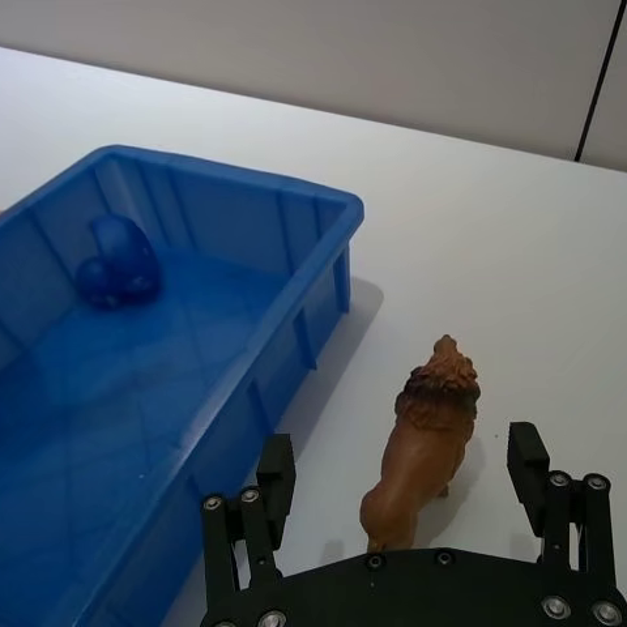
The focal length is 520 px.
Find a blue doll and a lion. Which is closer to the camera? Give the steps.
Blue doll: pixel (118, 261), depth ≈ 30.0 cm
Lion: pixel (427, 433), depth ≈ 20.6 cm
Comparison: 20.6 < 30.0
Closer to the camera: lion
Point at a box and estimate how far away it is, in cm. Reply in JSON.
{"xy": [220, 174], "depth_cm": 29.7}
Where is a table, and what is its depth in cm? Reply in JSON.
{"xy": [623, 289], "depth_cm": 34.1}
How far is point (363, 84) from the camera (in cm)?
48.6
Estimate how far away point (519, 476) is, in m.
0.160
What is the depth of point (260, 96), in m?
0.536
